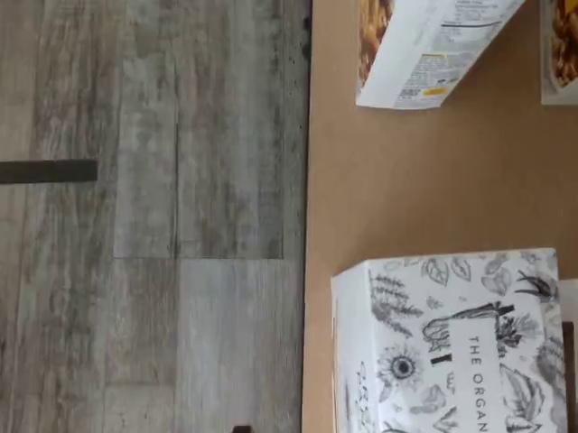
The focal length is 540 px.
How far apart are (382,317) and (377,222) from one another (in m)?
0.192

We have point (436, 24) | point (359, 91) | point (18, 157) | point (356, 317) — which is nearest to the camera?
point (356, 317)

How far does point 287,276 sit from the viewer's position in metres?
0.435

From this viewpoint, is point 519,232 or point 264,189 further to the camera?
point 264,189

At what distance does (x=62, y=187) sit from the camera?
0.440m

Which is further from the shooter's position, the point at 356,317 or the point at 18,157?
the point at 18,157

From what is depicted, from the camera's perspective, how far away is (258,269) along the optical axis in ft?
1.426

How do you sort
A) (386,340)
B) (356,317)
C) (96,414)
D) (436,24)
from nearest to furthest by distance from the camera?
(386,340)
(356,317)
(436,24)
(96,414)

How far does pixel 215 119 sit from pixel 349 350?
0.278 metres

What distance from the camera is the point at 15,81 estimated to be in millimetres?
452

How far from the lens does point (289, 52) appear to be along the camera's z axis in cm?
46.0

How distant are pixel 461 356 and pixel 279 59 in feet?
1.133

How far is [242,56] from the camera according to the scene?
0.459 metres

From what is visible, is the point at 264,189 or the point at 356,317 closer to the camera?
the point at 356,317

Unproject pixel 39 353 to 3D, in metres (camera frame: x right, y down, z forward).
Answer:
(-0.198, 0.098, 0.422)

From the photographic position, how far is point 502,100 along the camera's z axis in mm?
378

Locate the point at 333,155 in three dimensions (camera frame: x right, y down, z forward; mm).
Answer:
(25, -49, 373)

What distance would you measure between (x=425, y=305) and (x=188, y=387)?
29.1 cm

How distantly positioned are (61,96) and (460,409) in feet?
1.331

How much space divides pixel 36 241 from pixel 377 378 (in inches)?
13.72

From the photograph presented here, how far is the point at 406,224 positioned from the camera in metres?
0.366

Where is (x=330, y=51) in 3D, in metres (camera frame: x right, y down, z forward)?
(0.023, -0.122, 0.382)

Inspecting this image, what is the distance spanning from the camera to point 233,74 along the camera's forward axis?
0.456m
